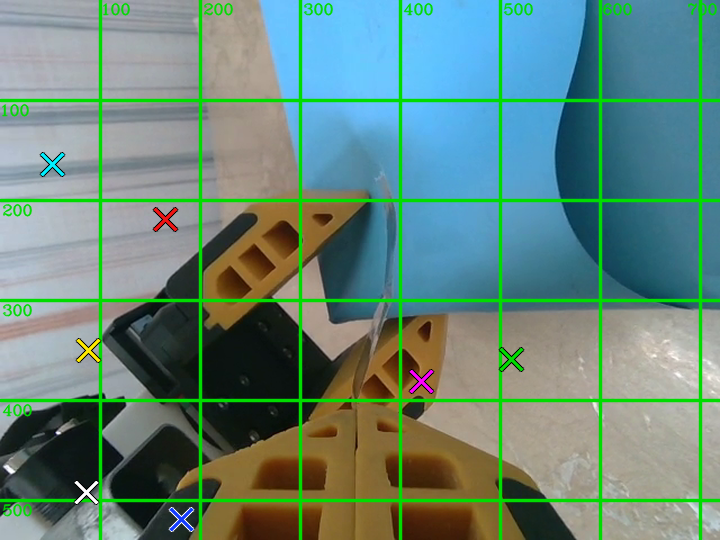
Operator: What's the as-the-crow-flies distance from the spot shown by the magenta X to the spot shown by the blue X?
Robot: The spot shown by the magenta X and the spot shown by the blue X sit about 4.1 in from each other.
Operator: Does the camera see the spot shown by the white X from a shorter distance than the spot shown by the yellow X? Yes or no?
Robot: Yes
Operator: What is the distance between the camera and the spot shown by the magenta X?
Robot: By my estimate, the spot shown by the magenta X is 5.9 in from the camera.
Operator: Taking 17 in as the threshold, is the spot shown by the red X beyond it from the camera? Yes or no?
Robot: Yes
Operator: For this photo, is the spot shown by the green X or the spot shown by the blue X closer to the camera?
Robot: Measured from the camera, the closer of the spot shown by the green X and the spot shown by the blue X is the spot shown by the blue X.
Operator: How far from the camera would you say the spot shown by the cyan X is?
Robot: By my estimate, the spot shown by the cyan X is 23.7 in from the camera.
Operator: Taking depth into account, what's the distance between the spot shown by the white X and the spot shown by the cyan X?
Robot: From the spot shown by the white X to the spot shown by the cyan X it is 25.3 in.
